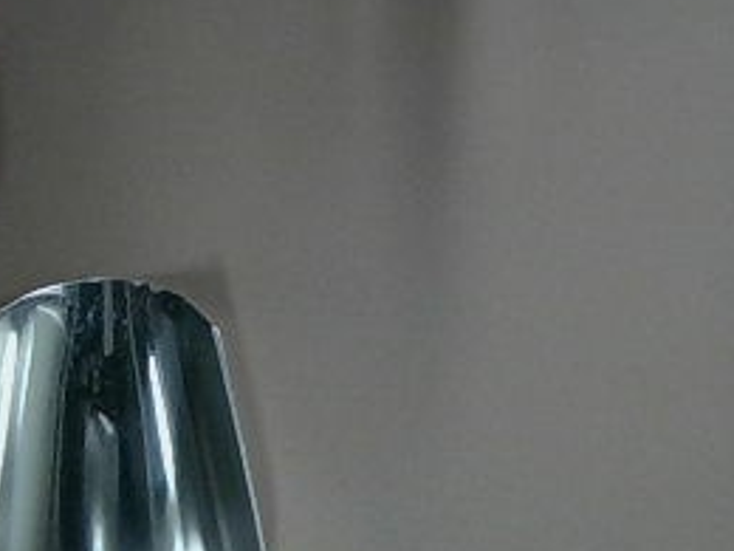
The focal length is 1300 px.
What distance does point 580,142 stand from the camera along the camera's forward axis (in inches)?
15.51

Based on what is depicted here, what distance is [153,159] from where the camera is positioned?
386mm

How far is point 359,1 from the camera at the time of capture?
387mm

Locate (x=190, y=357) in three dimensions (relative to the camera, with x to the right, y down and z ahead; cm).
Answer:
(-5.1, 2.3, 37.7)

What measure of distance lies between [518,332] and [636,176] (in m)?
0.060

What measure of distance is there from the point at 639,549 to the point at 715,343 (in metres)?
0.067

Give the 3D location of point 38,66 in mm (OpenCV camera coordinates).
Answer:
(-97, -62, 384)

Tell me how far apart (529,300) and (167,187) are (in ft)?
0.373

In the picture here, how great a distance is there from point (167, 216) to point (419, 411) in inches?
3.75

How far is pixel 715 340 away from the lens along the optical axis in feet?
1.312

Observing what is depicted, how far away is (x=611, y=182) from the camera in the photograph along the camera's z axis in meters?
0.395

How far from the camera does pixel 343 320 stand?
39.3 centimetres

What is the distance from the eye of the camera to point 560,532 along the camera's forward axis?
0.400m

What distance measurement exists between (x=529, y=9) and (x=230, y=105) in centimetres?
9.5

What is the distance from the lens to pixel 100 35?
1.257 feet

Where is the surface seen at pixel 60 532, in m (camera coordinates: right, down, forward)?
(-0.083, 0.070, 0.362)

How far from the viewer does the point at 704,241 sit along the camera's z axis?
1.305ft

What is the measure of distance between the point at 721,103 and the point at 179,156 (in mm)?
165
